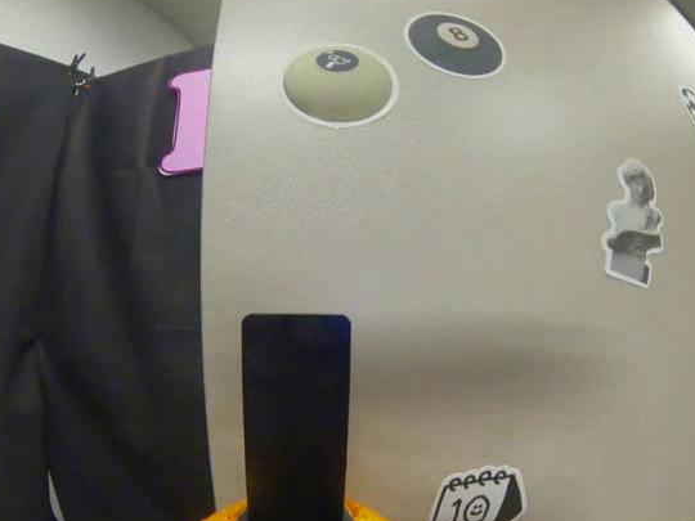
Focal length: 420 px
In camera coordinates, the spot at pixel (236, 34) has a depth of 187 mm.
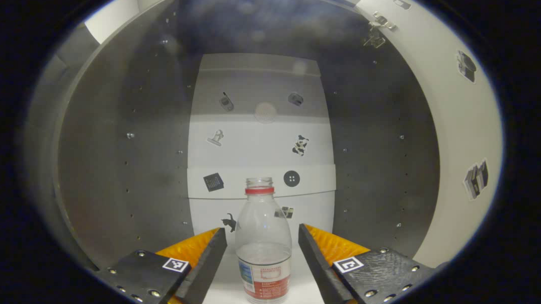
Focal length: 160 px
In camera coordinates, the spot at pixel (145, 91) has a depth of 141 mm.
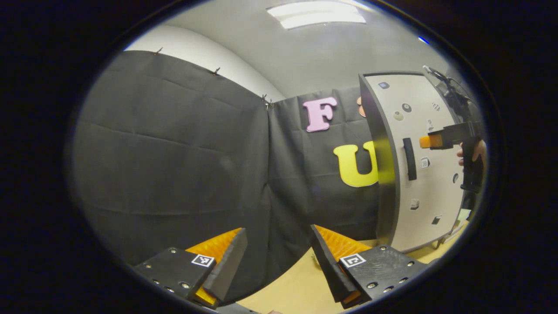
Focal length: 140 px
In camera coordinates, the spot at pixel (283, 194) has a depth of 1035 mm.
